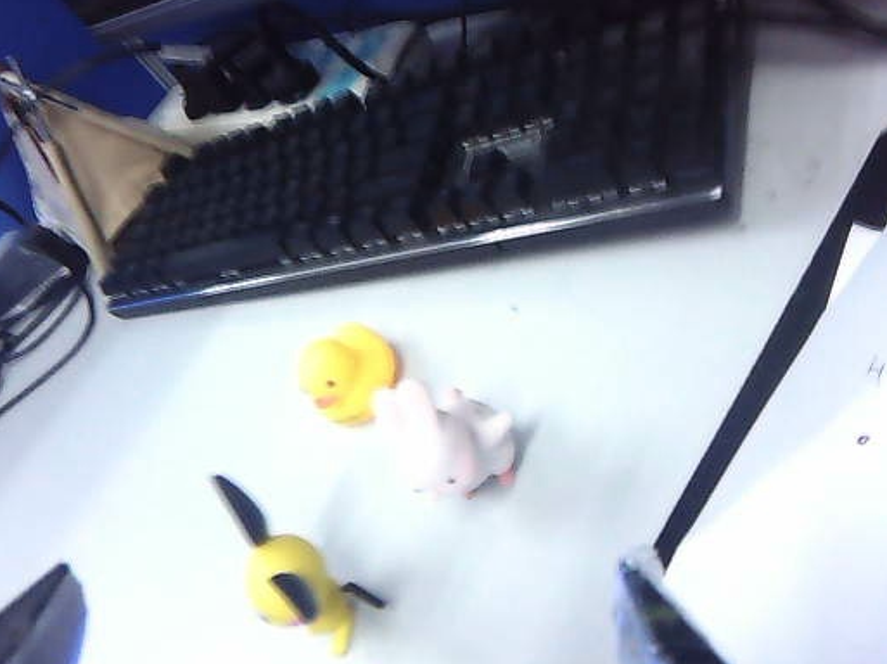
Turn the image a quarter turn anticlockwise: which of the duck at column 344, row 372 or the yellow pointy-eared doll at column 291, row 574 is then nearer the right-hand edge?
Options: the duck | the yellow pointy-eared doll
the yellow pointy-eared doll
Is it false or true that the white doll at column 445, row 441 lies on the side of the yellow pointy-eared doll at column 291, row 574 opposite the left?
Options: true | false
true
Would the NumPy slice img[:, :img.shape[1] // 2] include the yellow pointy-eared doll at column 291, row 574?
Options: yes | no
yes
